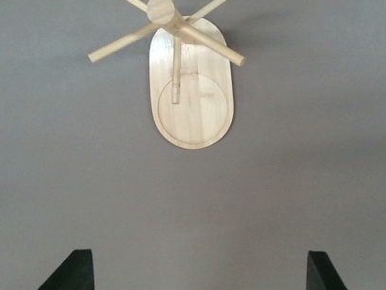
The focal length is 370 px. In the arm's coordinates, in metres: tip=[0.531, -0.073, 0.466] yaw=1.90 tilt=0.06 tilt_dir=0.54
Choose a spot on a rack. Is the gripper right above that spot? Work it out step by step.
Rack: pixel (172, 16)
Going straight down, the gripper lands at: (213, 132)
Gap right in the image ~ -0.029 m
Gap up in the image ~ 0.142 m
Image right, in the arm's axes = (cos(yaw), sin(yaw)) = (cos(1.90), sin(1.90)) = (-0.323, 0.946)
Image up, in the arm's axes = (-sin(yaw), cos(yaw)) = (-0.946, -0.323)
Move = gap right * image right + gap up * image up = -0.029 * (-0.323, 0.946) + 0.142 * (-0.946, -0.323) = (-0.125, -0.073) m
Target = tip + move = (0.531, -0.073) + (-0.125, -0.073) = (0.406, -0.146) m
Length of the move = sqrt((-0.125)**2 + (-0.073)**2) = 0.145 m
Lined up (within 0.02 m)? 0.145 >= 0.02, so no
